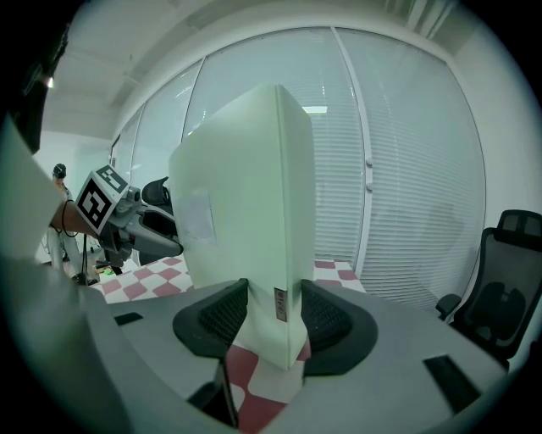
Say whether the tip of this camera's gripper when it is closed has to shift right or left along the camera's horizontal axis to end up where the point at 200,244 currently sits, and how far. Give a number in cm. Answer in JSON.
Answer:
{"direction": "left", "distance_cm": 8.3}

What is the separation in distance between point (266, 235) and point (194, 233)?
0.361 ft

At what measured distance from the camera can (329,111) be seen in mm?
491

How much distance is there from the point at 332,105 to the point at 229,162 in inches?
28.07

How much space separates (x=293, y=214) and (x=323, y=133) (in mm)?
616

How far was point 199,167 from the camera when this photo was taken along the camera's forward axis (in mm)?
125

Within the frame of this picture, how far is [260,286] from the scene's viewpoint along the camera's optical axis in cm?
10.9

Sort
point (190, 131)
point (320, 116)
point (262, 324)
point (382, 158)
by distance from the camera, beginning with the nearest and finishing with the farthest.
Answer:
point (262, 324)
point (382, 158)
point (320, 116)
point (190, 131)

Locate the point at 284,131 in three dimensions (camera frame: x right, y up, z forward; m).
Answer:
(0.009, 0.060, 0.080)

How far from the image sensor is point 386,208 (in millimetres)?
468

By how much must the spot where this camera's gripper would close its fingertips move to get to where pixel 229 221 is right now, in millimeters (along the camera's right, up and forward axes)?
(-33, 49, 8)

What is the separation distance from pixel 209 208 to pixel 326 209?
532 mm

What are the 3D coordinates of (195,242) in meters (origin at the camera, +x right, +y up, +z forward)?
(-0.102, -0.033, 0.153)

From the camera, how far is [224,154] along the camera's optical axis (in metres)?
0.105

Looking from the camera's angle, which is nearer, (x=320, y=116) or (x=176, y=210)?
(x=176, y=210)

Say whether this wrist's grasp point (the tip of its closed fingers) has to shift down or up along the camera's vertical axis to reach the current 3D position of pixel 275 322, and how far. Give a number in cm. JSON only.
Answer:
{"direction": "down", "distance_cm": 5.5}

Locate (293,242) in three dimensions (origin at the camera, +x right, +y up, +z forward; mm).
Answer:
(16, -20, 96)

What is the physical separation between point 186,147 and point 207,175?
0.066 m

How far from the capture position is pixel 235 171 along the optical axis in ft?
0.338

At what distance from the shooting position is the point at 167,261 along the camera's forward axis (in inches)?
18.22

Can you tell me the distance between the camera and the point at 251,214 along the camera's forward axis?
10.1 cm

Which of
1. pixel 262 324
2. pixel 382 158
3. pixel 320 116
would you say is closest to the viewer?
pixel 262 324

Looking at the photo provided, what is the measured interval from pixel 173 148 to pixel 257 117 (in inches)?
43.11

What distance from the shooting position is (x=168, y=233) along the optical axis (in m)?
0.227

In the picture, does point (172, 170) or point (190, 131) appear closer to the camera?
point (172, 170)

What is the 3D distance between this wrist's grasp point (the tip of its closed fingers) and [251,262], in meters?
0.017

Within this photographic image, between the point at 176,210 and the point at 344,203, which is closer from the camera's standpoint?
the point at 176,210
